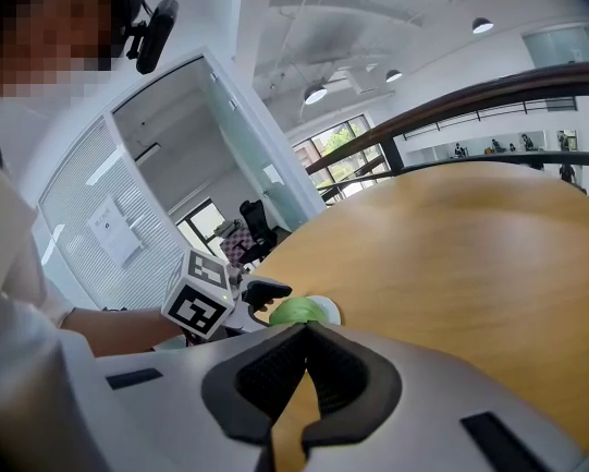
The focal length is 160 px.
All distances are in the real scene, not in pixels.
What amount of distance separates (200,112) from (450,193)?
4.07 meters

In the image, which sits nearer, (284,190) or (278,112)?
(284,190)

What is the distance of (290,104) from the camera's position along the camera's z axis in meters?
3.60

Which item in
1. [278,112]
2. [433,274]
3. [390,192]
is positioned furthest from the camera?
[278,112]

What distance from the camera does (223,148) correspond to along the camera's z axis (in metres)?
3.45

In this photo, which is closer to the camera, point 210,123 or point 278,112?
point 210,123

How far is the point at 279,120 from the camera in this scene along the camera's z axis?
3.65 metres

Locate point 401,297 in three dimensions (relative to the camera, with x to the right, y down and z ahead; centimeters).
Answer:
(15.7, 9.1, 20.6)

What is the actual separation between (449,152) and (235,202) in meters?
6.97

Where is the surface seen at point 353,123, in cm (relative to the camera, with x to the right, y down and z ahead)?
(205.7, -409.4, 505.2)

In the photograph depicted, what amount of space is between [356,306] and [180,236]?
4.071ft

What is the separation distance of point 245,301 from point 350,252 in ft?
0.86

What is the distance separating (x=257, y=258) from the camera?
233.2 cm

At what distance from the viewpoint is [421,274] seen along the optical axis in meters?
0.21

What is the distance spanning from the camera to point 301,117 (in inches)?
150.30

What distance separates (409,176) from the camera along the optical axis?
0.54 meters

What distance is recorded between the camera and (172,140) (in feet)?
9.06

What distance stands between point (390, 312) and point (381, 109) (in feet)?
24.17

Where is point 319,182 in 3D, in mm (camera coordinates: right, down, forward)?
(730, -1595, 4715)

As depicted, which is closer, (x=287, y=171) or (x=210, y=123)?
(x=287, y=171)

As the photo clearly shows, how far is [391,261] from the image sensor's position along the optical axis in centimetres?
27.6

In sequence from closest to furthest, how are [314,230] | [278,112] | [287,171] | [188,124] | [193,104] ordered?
1. [314,230]
2. [287,171]
3. [193,104]
4. [188,124]
5. [278,112]

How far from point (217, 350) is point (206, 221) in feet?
14.41
